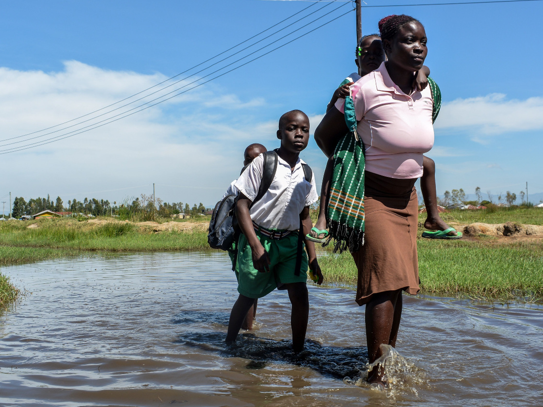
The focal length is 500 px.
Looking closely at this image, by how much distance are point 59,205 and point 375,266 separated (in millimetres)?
83377

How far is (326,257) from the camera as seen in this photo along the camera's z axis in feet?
35.7

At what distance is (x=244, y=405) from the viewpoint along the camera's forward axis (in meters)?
2.81

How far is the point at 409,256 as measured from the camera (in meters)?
2.98

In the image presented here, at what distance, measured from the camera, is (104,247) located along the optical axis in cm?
1700

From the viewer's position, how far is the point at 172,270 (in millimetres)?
10111

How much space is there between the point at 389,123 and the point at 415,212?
2.19 feet

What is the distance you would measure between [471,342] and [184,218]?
1202 inches

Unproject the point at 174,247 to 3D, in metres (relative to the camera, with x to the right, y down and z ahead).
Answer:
(-3.22, 1.47, 16.67)

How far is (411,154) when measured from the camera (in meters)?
2.88

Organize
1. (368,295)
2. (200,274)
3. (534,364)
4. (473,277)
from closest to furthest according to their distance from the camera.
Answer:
(368,295) → (534,364) → (473,277) → (200,274)

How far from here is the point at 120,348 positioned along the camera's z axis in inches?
160

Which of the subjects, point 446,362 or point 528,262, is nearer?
point 446,362

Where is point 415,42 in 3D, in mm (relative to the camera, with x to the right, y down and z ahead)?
(801, -892, 2754)

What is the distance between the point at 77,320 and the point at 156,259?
7.71m

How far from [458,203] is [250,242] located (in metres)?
40.4

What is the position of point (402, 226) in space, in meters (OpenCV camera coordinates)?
(0.79, 0.14, 2.99)

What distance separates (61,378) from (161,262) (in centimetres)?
878

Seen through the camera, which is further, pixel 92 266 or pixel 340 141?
pixel 92 266

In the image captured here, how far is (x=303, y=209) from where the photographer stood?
3.79 metres

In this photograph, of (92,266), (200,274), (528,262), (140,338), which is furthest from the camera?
(92,266)

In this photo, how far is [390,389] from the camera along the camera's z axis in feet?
9.57

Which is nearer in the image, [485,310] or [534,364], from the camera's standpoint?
[534,364]
